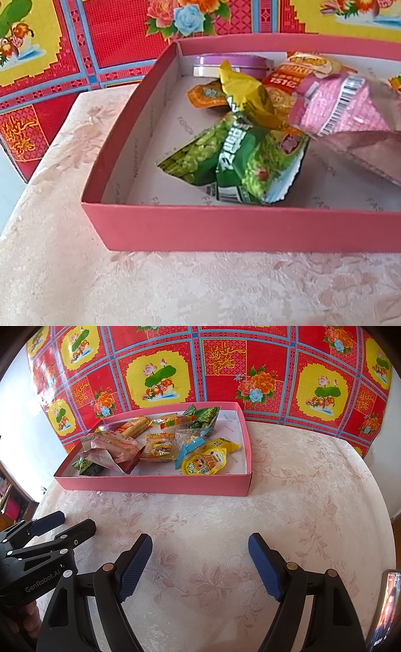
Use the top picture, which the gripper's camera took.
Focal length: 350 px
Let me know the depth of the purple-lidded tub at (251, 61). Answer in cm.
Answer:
20.7 centimetres
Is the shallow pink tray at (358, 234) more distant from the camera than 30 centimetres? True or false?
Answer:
false
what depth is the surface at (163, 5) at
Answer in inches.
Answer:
9.9 inches
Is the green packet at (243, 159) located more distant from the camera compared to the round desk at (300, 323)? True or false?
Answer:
true
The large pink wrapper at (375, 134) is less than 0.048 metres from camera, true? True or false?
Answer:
false
